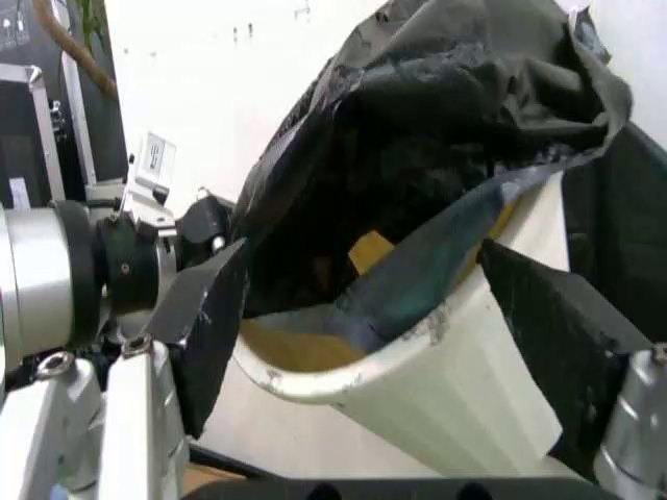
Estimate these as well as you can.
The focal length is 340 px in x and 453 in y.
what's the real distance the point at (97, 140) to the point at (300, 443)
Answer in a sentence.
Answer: The actual distance between the point at (97, 140) and the point at (300, 443) is close to 1.238 m.
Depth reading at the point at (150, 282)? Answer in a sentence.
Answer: Looking through the camera, the point at (150, 282) is about 0.233 m away.
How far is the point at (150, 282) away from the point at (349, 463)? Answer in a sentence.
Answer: The distance from the point at (150, 282) to the point at (349, 463) is 0.491 m.
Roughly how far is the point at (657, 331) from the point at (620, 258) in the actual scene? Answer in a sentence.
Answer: Measured point to point, the point at (657, 331) and the point at (620, 258) are 0.064 m apart.
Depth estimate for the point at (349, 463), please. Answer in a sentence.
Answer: The point at (349, 463) has a depth from the camera of 0.610 m.
